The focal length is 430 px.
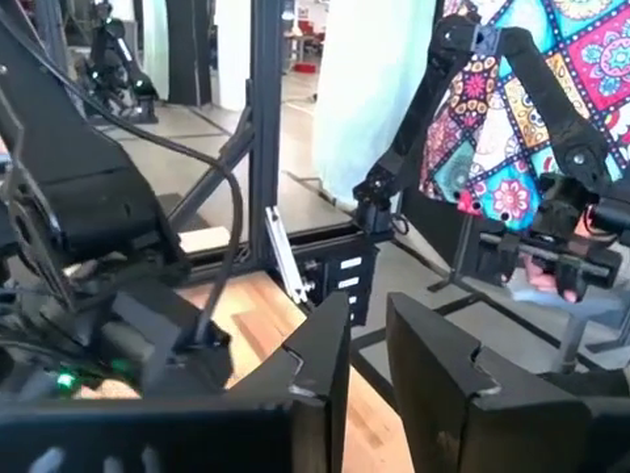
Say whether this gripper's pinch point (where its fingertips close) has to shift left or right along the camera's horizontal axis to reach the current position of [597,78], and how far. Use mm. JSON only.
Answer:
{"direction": "right", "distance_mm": 1100}

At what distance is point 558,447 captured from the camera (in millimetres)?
40

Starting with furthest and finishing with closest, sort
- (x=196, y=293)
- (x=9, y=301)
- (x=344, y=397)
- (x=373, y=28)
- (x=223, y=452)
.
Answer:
1. (x=373, y=28)
2. (x=196, y=293)
3. (x=9, y=301)
4. (x=344, y=397)
5. (x=223, y=452)

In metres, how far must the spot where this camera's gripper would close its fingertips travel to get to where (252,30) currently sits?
0.53

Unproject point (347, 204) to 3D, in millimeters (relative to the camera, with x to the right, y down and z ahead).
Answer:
(240, -236, 3136)

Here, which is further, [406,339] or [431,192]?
[431,192]

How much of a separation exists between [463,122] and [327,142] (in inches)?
45.42

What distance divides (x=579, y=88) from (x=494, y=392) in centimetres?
203.2

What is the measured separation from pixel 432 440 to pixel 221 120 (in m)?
5.42

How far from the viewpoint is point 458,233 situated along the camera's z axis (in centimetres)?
232.8

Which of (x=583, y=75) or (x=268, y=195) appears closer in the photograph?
(x=268, y=195)

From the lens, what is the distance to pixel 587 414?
0.118 feet

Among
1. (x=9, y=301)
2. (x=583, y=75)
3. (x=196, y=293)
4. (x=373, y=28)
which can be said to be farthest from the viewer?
(x=373, y=28)

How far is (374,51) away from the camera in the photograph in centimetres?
259.5

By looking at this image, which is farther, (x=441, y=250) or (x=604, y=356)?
(x=441, y=250)

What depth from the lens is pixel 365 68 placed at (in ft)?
8.73

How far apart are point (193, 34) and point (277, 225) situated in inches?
198.87

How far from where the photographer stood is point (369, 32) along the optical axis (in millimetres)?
2563

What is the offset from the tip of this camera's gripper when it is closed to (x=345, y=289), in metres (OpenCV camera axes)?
(0.044, 0.082, 0.707)

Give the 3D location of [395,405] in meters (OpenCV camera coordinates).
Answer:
(0.090, 0.188, 0.468)

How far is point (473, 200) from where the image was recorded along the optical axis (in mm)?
2147

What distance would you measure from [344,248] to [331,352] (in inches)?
28.03

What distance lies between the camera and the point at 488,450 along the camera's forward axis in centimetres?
5.4

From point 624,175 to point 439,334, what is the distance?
1968 millimetres

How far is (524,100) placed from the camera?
1825 millimetres

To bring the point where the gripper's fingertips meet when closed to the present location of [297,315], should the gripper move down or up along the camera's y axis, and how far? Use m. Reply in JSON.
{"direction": "down", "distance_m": 0.093}

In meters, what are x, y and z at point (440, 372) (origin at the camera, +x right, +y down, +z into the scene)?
(0.021, 0.022, 0.069)
